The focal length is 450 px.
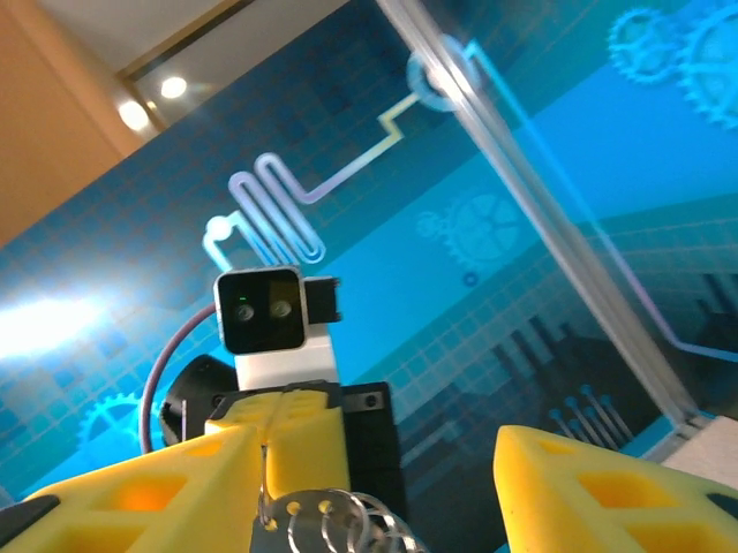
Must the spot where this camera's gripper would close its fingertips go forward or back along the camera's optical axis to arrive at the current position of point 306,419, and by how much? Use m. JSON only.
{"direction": "forward", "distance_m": 0.063}

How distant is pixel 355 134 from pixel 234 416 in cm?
67.5

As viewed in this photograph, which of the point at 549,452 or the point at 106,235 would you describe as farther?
the point at 106,235

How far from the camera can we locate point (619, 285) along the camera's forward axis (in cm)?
77.7

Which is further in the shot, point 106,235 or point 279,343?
point 106,235

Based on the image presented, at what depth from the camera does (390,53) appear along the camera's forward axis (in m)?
0.772

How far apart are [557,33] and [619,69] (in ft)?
0.312

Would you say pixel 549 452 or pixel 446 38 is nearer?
pixel 549 452

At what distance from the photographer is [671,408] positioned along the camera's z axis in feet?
2.705

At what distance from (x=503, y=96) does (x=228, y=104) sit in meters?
0.451

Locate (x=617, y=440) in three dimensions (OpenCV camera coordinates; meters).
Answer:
(0.463, 0.299, 0.838)

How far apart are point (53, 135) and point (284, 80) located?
1.260m

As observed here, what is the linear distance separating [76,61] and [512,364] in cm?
195.1

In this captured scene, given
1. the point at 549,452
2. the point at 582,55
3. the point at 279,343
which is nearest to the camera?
the point at 549,452

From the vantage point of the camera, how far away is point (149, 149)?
73.8 centimetres

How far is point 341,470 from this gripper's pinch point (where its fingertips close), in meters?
0.073

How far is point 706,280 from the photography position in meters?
0.591

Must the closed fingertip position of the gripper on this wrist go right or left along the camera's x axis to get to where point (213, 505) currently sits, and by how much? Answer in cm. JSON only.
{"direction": "left", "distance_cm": 2.5}

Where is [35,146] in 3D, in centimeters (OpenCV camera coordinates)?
(-116.2, -46.6, 154.6)

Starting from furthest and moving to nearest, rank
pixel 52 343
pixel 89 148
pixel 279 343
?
pixel 89 148 → pixel 52 343 → pixel 279 343

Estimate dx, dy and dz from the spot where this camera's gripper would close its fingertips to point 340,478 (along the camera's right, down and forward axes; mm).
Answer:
(-12, 34, 63)

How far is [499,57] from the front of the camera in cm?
67.2

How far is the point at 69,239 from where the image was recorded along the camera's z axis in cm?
73.2

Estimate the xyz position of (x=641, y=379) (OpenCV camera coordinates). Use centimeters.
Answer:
(50.6, 18.4, 83.6)

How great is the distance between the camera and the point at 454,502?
32.01 inches

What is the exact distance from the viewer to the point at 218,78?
2.476m

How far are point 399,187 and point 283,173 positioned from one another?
0.658 feet
